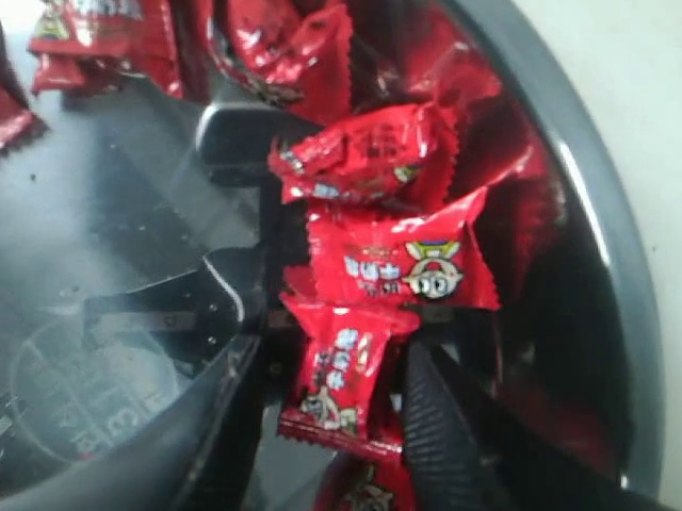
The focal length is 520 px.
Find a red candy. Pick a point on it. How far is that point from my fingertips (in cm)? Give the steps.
Where the fingertips would meet: pixel (336, 372), depth ≈ 12.0 cm
Red candy: pixel (370, 256), depth ≈ 11.0 cm
Forward = object depth − fingertip depth = 11.0 − 12.0 = -1.0 cm
Right of the fingertips ≈ 0.7 cm
Down from the fingertips ≈ -2.7 cm
Distance = √(forward² + right² + down²) = √((-1.0)² + 0.7² + (-2.7)²) = 3.0 cm
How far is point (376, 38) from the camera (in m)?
0.100
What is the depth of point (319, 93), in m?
0.101
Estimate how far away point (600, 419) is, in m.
0.099
